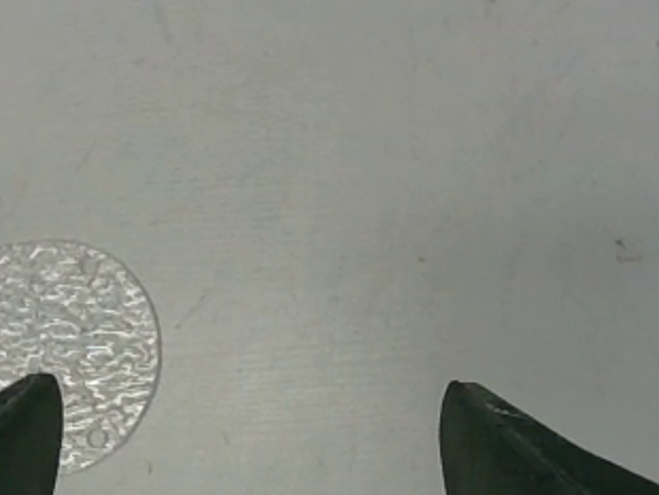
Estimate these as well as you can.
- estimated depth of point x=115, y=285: 403 millimeters.
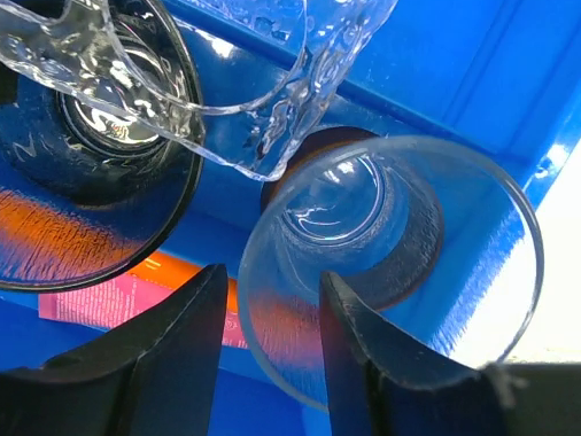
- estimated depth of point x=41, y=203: 146 millimeters.
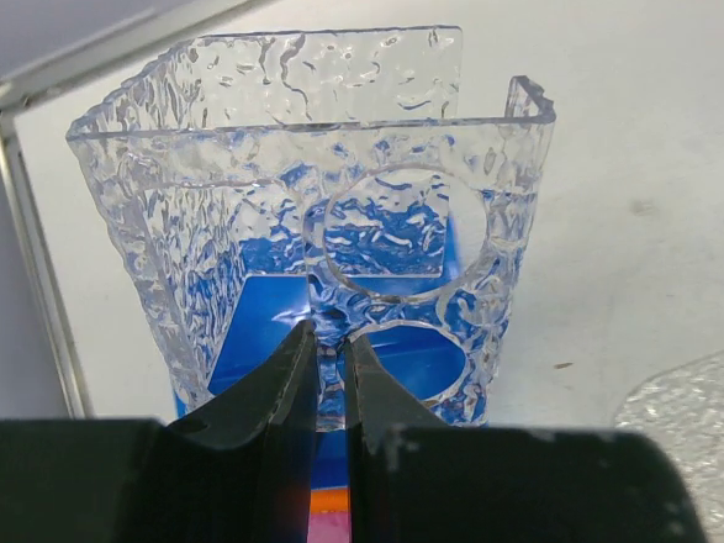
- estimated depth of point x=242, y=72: 171 millimeters.
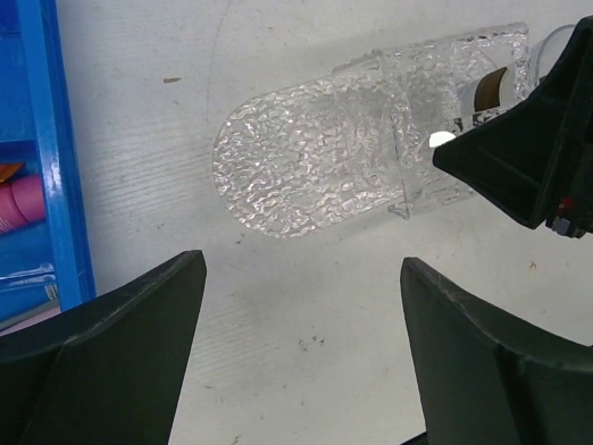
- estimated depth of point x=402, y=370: 393 millimeters.
